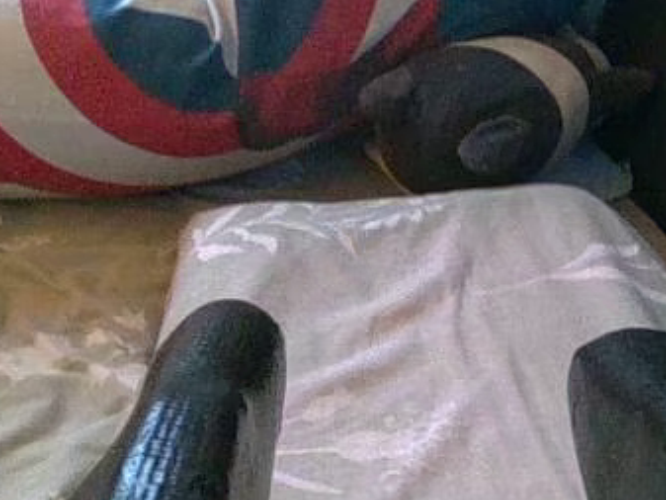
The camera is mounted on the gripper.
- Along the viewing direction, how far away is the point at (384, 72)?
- 73.2 centimetres
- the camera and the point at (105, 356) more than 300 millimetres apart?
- yes
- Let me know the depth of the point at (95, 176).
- 71.1 centimetres
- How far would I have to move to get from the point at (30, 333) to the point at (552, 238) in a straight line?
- 40.0 centimetres
